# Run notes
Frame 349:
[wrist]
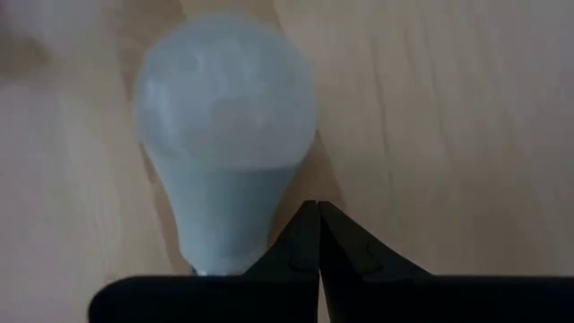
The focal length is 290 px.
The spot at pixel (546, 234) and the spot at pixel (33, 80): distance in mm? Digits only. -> 276
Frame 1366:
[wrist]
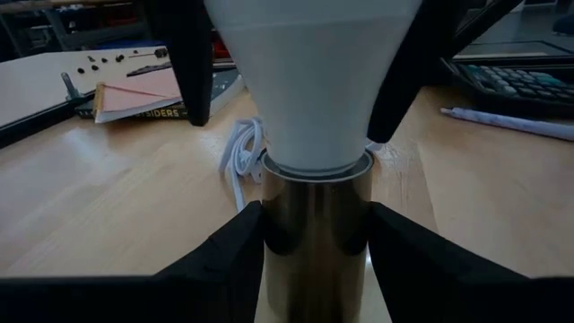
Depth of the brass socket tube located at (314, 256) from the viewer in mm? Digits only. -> 89
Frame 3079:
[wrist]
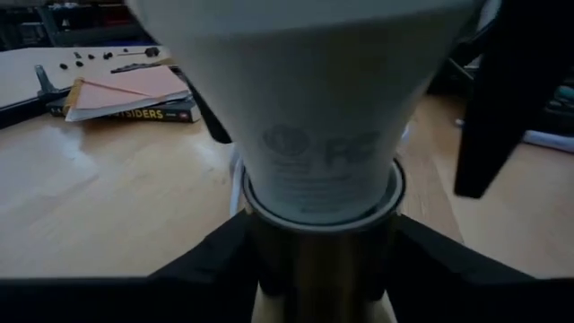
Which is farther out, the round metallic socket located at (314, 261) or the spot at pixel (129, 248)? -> spot at pixel (129, 248)
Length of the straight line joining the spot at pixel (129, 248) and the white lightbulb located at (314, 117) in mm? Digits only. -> 155
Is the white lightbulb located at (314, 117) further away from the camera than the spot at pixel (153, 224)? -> Nope.
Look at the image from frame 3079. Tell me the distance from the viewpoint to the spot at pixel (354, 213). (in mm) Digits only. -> 66
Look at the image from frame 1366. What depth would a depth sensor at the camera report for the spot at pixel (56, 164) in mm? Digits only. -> 292
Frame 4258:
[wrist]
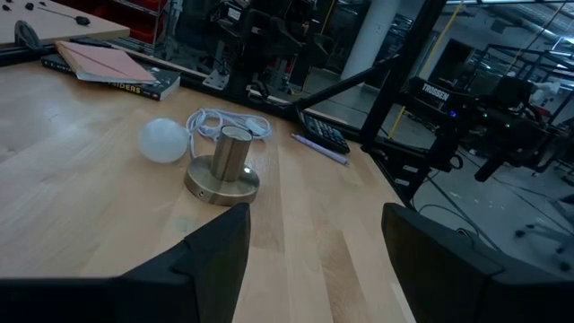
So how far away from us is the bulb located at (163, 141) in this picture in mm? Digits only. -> 355
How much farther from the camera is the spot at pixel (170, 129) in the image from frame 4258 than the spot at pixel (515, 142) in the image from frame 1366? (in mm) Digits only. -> 107
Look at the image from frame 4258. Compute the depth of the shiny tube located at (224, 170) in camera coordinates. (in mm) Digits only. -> 360
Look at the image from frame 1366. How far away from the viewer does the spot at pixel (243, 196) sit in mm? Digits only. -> 221
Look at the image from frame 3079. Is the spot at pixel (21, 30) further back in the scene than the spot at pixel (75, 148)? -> Yep.
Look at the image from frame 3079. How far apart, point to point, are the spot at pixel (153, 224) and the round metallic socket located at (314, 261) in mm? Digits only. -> 141
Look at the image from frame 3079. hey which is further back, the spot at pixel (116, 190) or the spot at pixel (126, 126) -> spot at pixel (126, 126)
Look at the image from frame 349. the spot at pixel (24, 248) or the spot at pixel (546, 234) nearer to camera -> spot at pixel (546, 234)
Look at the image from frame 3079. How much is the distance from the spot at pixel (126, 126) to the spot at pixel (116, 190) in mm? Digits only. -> 140
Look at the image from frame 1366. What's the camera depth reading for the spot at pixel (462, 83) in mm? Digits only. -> 309
